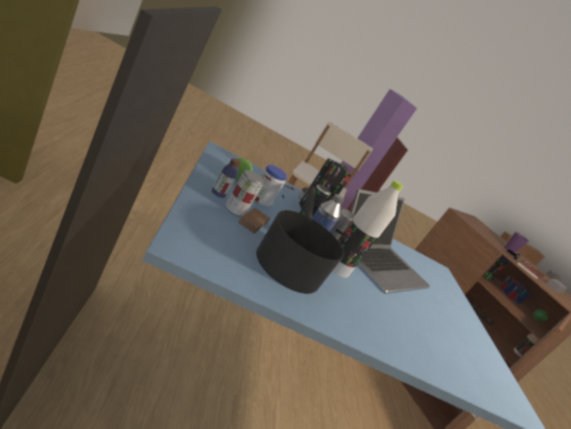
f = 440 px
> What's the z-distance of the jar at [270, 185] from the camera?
1.36 m
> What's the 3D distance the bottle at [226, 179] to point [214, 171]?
0.18 m
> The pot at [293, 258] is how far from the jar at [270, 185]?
0.38 m
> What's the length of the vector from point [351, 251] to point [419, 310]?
0.33 m
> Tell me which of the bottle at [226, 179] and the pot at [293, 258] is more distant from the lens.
The bottle
